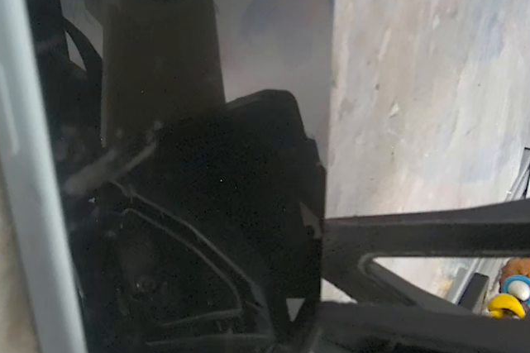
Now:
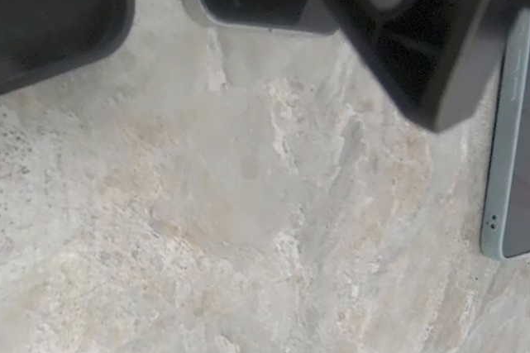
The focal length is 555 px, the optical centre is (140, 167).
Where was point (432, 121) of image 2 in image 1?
moved
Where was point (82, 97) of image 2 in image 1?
out of view
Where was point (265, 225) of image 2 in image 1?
out of view
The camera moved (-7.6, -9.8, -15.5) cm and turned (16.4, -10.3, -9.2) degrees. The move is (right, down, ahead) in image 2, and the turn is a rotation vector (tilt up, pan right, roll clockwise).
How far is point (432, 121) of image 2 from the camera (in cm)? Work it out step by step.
Same point in image 1: it moved, so can't triangulate
Depth ≈ 9.0 cm
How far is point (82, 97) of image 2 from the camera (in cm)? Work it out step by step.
Same point in image 1: out of view, so can't triangulate
Depth ≈ 14.6 cm
